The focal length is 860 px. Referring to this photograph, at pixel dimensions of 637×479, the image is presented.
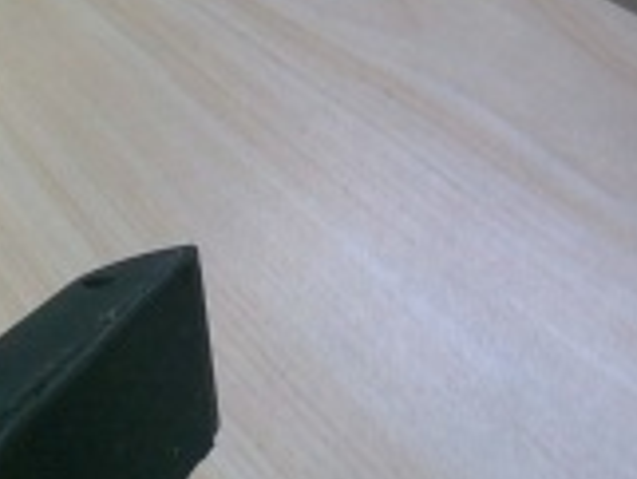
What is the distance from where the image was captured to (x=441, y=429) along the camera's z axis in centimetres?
15.3

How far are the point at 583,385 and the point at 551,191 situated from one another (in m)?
0.044

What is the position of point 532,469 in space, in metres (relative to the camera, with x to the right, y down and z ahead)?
(0.036, 0.039, 0.144)

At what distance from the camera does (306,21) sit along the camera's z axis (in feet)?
0.740

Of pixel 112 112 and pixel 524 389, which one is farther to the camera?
pixel 112 112

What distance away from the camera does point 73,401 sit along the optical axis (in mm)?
76

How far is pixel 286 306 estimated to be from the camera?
0.178 metres

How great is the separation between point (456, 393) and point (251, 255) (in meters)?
0.055

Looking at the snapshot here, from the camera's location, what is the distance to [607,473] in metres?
0.139

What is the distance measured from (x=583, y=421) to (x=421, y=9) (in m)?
0.116

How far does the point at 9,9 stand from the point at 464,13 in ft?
0.424

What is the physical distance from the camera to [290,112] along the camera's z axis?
20.8cm

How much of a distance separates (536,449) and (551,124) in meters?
0.074

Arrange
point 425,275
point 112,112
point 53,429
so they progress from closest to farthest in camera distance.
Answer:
point 53,429
point 425,275
point 112,112

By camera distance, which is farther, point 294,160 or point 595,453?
point 294,160

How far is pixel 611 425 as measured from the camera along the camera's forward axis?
14.3 centimetres

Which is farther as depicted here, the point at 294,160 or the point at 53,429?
the point at 294,160

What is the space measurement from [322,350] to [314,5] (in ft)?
0.329

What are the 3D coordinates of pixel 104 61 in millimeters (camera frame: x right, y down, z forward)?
(-52, -46, 238)

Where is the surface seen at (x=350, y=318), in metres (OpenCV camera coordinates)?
(0.007, 0.015, 0.171)

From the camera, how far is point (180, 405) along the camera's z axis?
0.093 metres

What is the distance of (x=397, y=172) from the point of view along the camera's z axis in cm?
18.9

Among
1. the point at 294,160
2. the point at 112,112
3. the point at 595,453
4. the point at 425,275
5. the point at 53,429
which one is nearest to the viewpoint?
the point at 53,429
